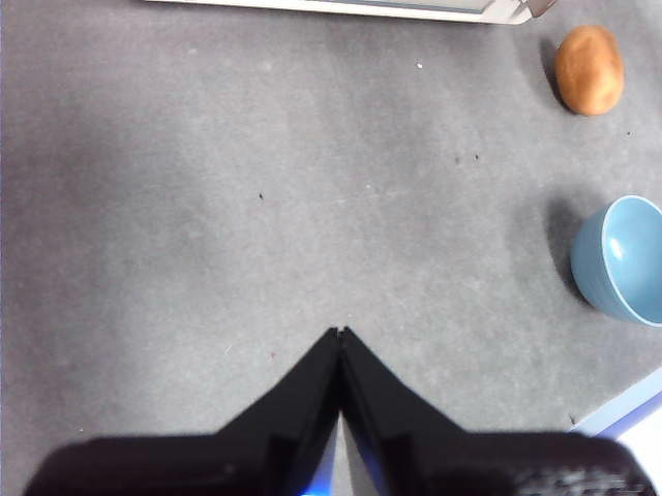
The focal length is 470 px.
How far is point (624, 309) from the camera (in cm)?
40.1
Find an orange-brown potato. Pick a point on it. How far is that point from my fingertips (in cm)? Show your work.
Where the fingertips would meet: pixel (342, 361), depth ≈ 12.3 cm
Orange-brown potato: pixel (589, 69), depth ≈ 47.4 cm
Forward = object depth - fingertip depth = 47.4 - 12.3 = 35.1 cm
Right of the fingertips ≈ 25.0 cm
Down from the fingertips ≈ -21.0 cm
Total distance = sqrt(forward^2 + right^2 + down^2) = sqrt(35.1^2 + 25.0^2 + (-21.0)^2) = 47.9 cm
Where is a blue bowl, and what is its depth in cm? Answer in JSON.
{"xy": [626, 261], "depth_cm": 47.4}
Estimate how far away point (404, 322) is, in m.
0.364
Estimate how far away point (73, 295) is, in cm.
27.3
